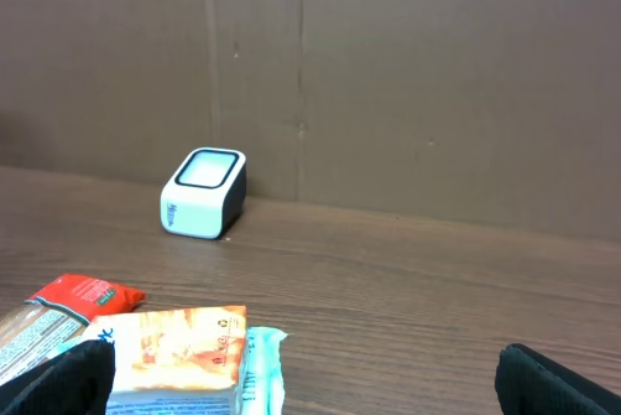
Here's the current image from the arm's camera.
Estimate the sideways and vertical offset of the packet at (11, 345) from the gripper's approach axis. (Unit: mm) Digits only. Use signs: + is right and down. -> [-228, 146]
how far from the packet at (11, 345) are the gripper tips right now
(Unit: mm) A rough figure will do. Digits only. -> 316
